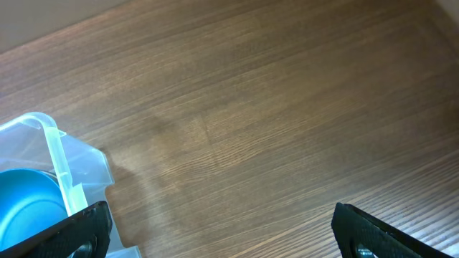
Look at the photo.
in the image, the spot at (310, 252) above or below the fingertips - below
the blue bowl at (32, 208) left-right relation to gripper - left
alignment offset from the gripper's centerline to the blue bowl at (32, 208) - 290 millimetres to the left and 179 millimetres down
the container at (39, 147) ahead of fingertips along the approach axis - 198 millimetres
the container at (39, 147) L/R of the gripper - left
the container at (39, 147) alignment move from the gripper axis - 256 millimetres to the left and 82 millimetres down
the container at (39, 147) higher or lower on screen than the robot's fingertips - higher
